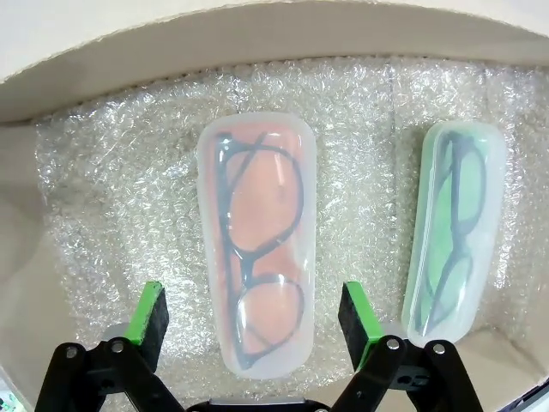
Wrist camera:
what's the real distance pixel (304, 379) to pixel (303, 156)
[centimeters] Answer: ~17.3 centimeters
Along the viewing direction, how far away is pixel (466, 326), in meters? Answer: Depth: 0.211 meters.
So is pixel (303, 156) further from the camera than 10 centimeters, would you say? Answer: Yep.
